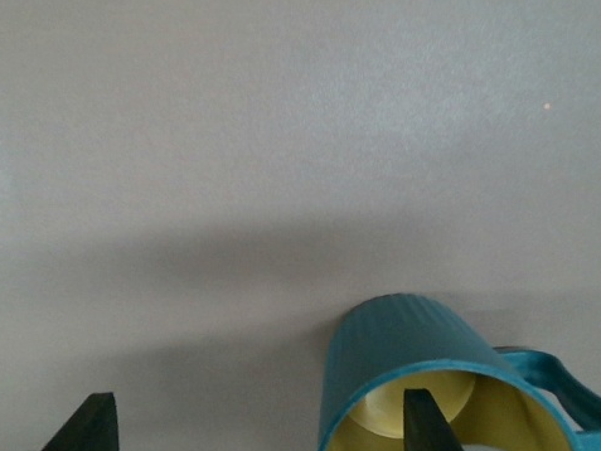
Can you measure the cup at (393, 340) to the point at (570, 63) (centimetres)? I get 15.1 centimetres.
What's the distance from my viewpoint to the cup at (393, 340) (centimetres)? I'd estimate 17.3 centimetres.
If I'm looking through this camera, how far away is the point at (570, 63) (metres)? The depth is 0.218 metres.
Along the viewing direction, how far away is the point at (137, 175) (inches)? 9.4 inches, roughly.
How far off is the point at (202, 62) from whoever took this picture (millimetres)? 231 millimetres or so.
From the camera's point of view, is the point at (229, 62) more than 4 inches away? Yes.
